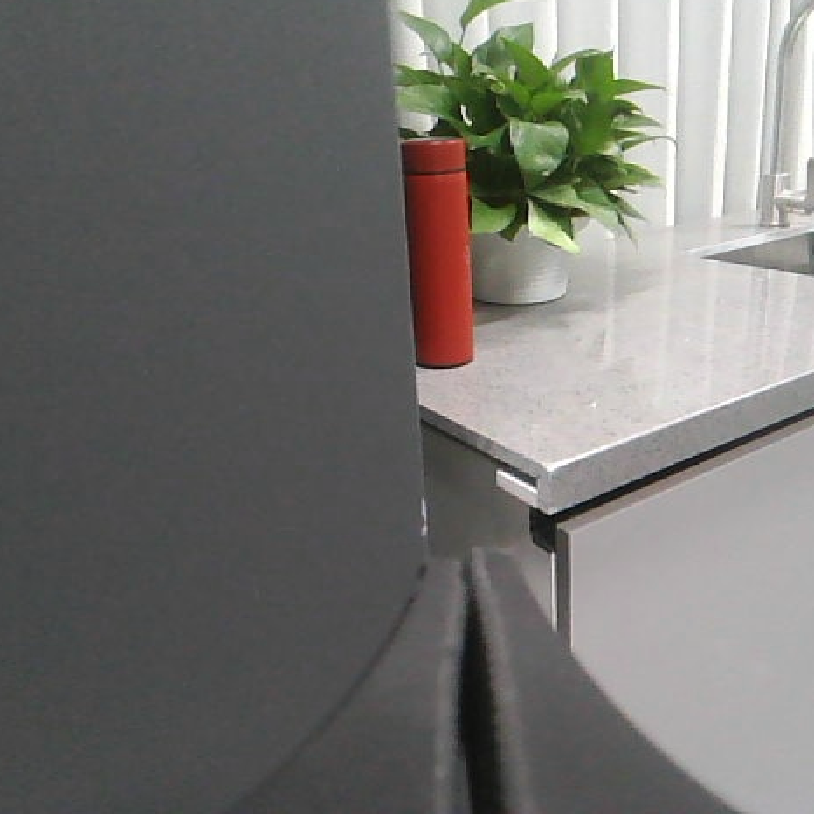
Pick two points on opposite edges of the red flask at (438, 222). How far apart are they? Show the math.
Physical span ≈ 24.2 cm
Edge pixels: (432, 138), (449, 367)
Apparent span = sqrt((449 - 432)^2 + (367 - 138)^2) = 230 px
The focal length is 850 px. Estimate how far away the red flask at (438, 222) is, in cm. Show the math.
Depth = focal length * physical span / apparent span = 850 * 24.2 / 230 = 89.4 cm
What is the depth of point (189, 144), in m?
0.361
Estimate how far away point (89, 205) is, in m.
0.342
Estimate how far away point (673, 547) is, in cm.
79.6
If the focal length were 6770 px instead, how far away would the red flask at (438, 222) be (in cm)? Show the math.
Depth = focal length * physical span / apparent span = 6770 * 24.2 / 230 = 712.3 cm
